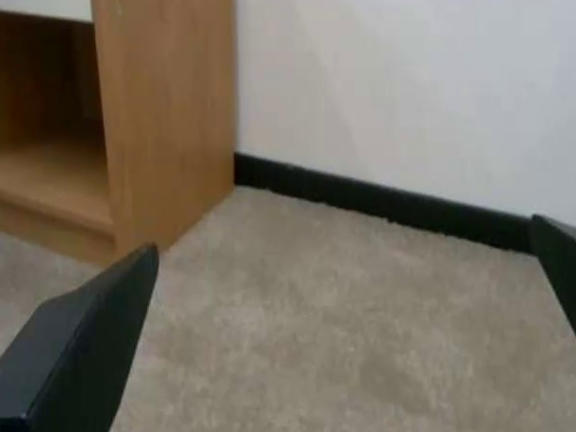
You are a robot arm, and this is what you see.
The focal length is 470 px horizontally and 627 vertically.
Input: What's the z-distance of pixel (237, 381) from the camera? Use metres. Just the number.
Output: 0.53
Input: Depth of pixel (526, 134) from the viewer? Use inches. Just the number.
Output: 28
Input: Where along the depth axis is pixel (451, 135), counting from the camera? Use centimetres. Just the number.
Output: 75
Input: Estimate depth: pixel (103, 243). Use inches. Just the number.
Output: 27
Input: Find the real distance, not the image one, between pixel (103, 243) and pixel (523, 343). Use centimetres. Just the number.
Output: 58
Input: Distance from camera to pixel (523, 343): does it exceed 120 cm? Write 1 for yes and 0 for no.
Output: 0
